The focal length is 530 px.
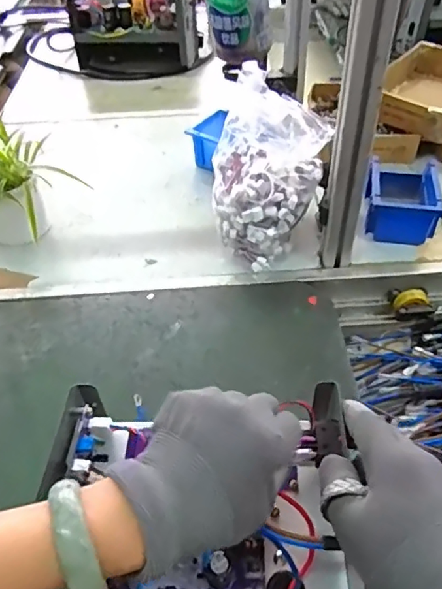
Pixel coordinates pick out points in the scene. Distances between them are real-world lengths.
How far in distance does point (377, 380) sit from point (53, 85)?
0.995m

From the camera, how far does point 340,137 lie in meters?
0.623

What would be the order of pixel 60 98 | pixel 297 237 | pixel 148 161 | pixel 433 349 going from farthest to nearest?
pixel 60 98, pixel 148 161, pixel 297 237, pixel 433 349

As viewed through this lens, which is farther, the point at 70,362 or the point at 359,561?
the point at 70,362

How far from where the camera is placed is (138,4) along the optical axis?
1.253 metres

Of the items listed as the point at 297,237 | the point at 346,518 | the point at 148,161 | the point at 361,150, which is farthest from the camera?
the point at 148,161

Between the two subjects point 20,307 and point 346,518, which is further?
point 20,307

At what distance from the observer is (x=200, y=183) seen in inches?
36.24

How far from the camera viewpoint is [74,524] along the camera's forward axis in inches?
10.42

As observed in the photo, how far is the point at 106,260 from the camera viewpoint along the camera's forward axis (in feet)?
2.614

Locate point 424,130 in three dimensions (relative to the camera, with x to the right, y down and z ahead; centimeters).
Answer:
(35.0, -28.2, 89.7)

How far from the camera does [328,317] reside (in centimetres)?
70.3

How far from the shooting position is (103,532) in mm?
271

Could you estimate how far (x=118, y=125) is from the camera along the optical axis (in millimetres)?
1096

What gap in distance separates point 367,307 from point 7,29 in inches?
52.02

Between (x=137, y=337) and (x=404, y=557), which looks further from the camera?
(x=137, y=337)

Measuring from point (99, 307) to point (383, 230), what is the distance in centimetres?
42.8

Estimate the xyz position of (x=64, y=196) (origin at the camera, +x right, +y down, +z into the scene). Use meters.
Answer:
(-0.244, -0.153, 0.834)

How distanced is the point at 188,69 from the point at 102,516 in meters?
1.193

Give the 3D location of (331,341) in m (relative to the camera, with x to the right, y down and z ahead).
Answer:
(0.143, 0.061, 0.677)

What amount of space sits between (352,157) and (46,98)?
0.830 metres

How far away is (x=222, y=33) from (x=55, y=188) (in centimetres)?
42.6

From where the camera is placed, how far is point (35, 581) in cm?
26.3
